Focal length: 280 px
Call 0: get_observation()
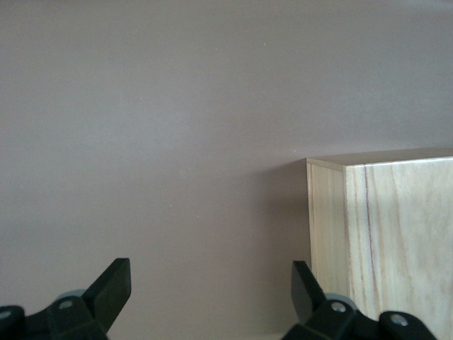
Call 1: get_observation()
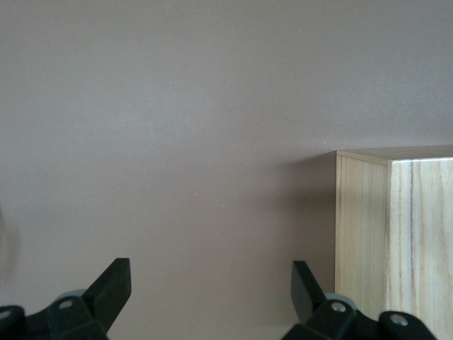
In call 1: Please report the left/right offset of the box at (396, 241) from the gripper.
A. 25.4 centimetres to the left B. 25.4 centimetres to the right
B. 25.4 centimetres to the right
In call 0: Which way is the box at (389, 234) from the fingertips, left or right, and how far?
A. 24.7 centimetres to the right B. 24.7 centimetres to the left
A. 24.7 centimetres to the right
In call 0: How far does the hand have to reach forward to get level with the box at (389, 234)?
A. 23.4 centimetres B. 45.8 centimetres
A. 23.4 centimetres
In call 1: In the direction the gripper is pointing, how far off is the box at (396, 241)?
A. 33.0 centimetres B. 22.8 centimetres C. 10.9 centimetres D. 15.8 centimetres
B. 22.8 centimetres
